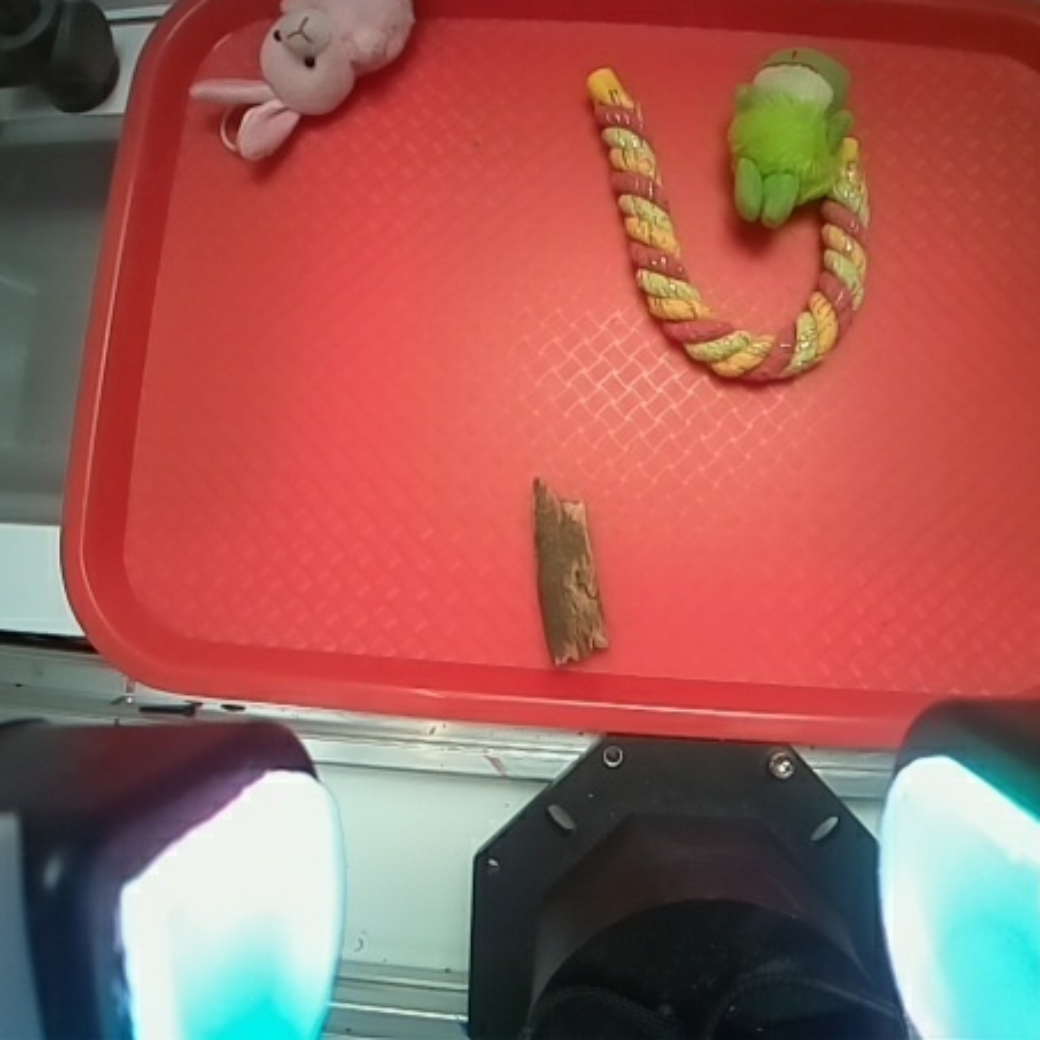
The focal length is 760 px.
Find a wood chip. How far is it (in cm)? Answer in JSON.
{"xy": [570, 577], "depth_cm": 27.1}
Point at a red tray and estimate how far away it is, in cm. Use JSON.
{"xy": [113, 354], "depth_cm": 29.1}
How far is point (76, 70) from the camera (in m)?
0.298
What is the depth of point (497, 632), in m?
0.285
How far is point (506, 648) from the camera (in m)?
0.285
